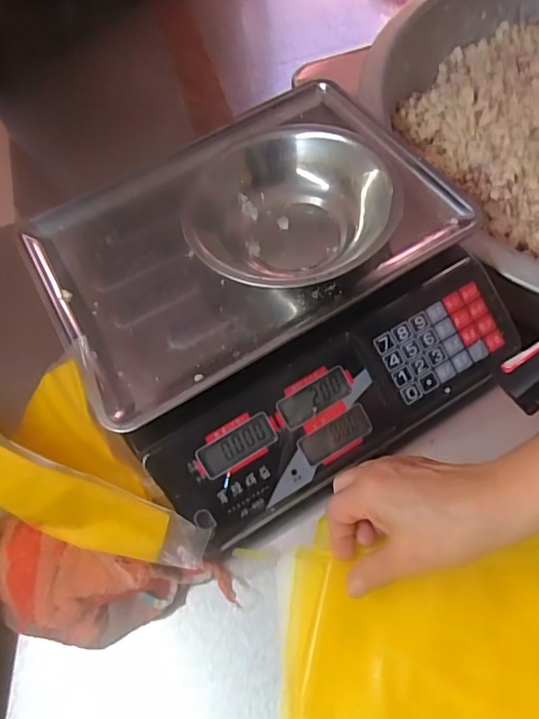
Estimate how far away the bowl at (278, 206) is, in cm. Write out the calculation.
Endpoints: (183, 204), (403, 204)
True size ~ 18.3 cm
Apparent size = 403 - 183 = 220 px
Focal length ~ 540 px
Depth = focal length * true size / apparent size = 540 * 18.3 / 220 = 44.9 cm
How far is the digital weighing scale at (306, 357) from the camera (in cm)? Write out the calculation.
Endpoints: (91, 405), (474, 208)
True size ~ 36.5 cm
Apparent size = sqrt((474 - 91)**2 + (405 - 208)**2) = 431 px
Depth = focal length * true size / apparent size = 540 * 36.5 / 431 = 45.7 cm
